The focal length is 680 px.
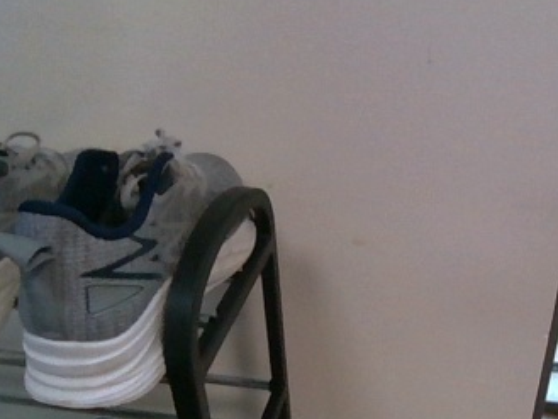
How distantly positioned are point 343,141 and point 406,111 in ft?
0.176

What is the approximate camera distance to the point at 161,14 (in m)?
0.521

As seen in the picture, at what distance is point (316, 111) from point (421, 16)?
0.103 meters

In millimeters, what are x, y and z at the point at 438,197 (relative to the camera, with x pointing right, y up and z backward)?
(127, 9, -535)

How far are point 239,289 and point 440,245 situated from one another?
191 millimetres

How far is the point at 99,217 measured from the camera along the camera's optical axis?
0.379 meters

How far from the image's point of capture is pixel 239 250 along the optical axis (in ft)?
1.514

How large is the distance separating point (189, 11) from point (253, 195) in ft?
0.487

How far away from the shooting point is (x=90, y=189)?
15.14 inches

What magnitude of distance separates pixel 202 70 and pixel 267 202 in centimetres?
11.4

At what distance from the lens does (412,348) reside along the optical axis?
1.973ft

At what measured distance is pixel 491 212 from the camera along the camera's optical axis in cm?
53.1

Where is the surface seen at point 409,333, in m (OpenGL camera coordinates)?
(0.118, -0.111, -0.595)

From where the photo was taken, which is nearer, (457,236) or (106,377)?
(106,377)

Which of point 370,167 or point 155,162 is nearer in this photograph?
point 155,162

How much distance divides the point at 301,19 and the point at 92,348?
273 mm

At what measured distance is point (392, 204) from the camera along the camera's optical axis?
0.545 m

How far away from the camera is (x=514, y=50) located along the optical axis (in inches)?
18.74

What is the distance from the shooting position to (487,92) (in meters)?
0.492

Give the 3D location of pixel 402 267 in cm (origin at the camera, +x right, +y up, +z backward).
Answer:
(10.5, -4.9, -56.7)
